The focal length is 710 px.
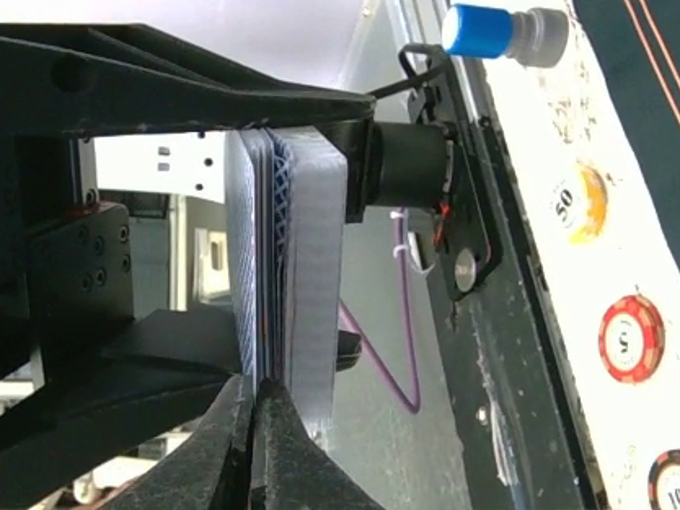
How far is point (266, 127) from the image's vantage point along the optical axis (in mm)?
175

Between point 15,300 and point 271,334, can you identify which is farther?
point 15,300

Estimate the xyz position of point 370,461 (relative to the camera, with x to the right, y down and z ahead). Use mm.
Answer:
(31, 211, 713)

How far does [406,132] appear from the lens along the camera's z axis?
1.697 feet

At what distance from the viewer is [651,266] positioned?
1.099 ft

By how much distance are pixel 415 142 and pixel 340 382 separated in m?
0.39

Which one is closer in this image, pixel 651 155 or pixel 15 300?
pixel 15 300

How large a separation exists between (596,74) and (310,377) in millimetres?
292

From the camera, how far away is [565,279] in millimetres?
402

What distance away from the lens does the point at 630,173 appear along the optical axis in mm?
354

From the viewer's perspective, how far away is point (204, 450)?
0.10 m

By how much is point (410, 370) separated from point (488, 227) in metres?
0.18

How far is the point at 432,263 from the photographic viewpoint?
0.57m

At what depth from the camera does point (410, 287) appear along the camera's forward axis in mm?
618

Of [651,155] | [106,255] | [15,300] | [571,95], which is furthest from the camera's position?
[571,95]

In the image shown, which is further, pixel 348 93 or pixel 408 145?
pixel 408 145

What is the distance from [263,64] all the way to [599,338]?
57.3 cm

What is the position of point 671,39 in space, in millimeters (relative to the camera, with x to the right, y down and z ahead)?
(146, -95, 330)

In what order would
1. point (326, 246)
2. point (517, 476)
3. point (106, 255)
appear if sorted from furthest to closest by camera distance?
point (517, 476)
point (106, 255)
point (326, 246)

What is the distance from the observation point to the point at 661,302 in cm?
32.8

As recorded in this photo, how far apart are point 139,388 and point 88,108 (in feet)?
0.24

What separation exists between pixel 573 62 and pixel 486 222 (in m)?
0.12

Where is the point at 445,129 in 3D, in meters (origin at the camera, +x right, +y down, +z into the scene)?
(0.076, -0.091, 0.529)
